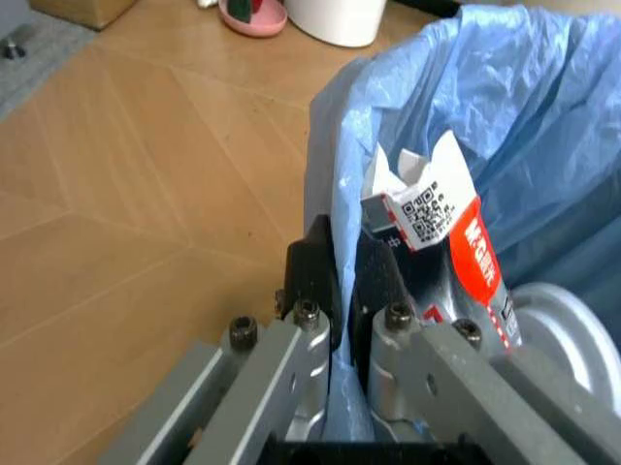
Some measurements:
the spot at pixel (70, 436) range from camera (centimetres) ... 35.4
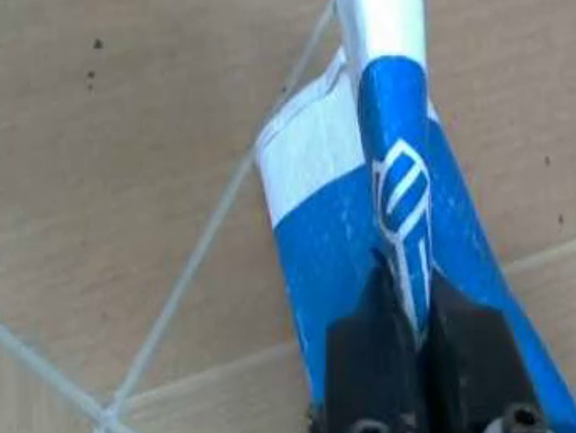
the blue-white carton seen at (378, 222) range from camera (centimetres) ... 12.5
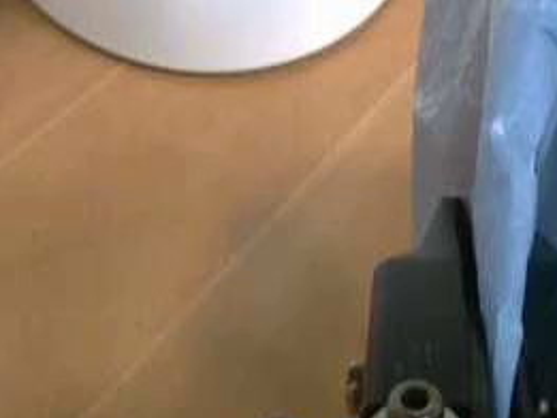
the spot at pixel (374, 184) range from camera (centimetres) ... 47.3
